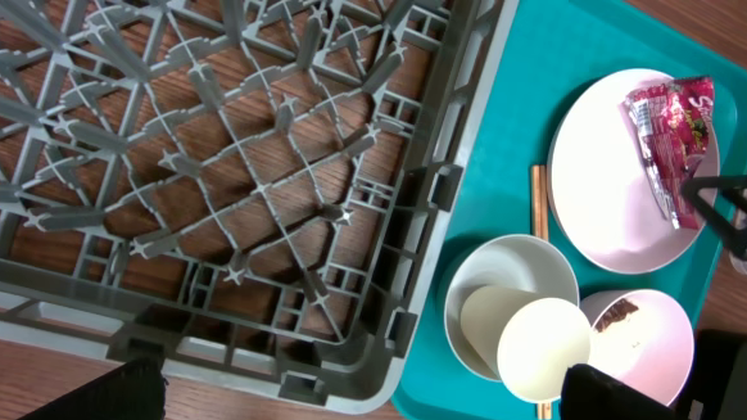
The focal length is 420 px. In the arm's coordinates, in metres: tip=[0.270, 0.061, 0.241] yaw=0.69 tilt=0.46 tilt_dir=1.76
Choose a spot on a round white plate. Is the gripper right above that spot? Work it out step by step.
Round white plate: at (618, 230)
Going straight down, the gripper lands at: (294, 258)
Error right in the image ~ 0.307 m
Error up in the image ~ 0.022 m
Image right, in the arm's axes = (cos(yaw), sin(yaw)) = (cos(0.69), sin(0.69)) = (0.771, 0.637)
Image up, in the arm's axes = (-sin(yaw), cos(yaw)) = (-0.637, 0.771)
Move = error right * image right + error up * image up = 0.307 * (0.771, 0.637) + 0.022 * (-0.637, 0.771) = (0.223, 0.213) m
Goal = tip + move = (0.270, 0.061) + (0.223, 0.213) = (0.493, 0.274) m
Distance to move = sqrt(0.223**2 + 0.213**2) = 0.308 m
Lined up (within 0.02 m)? 0.308 >= 0.02, so no
